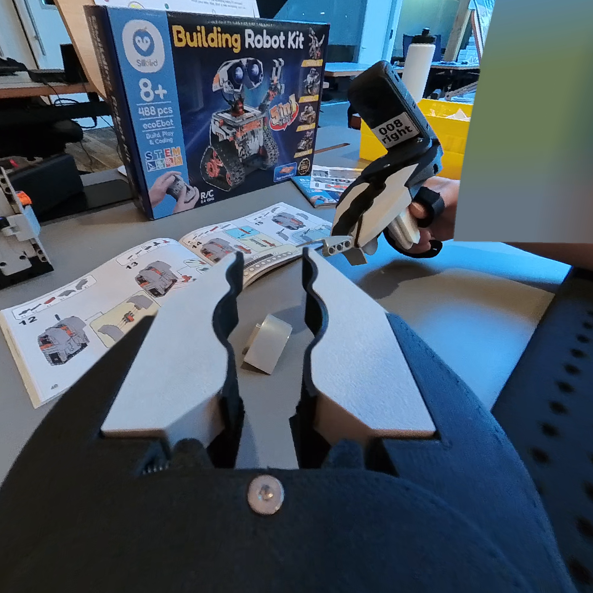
Input: Find the real distance, not the image one, between pixel column 208, row 155 and pixel column 479, row 460.
Options: 44.7 centimeters | 24.8 centimeters
Output: 44.7 centimeters
Input: So which is further, pixel column 304, row 333 or pixel column 208, row 155?
Options: pixel column 304, row 333 | pixel column 208, row 155
Output: pixel column 208, row 155
Input: Tell me the distance from the viewpoint to pixel column 479, row 460.
Options: 1.6 centimeters | 0.8 centimeters | 6.3 centimeters | 3.2 centimeters
Output: 6.3 centimeters
Input: How long would a straight line from pixel column 304, row 333 to pixel column 585, row 299 be?
Options: 12.6 centimeters | 25.8 centimeters
Output: 25.8 centimeters
Input: Could you work out the distance between pixel column 341, row 122 and pixel column 290, row 406?
Options: 499.1 centimeters | 972.8 centimeters | 131.4 centimeters | 256.1 centimeters
Output: 499.1 centimeters
Input: Of the two, pixel column 585, row 299 and pixel column 341, row 122, which one is farther back?
Options: pixel column 341, row 122 | pixel column 585, row 299
Output: pixel column 341, row 122
Input: Is pixel column 290, row 406 less than 40 centimeters out from the lens?
Options: Yes | No
Output: Yes
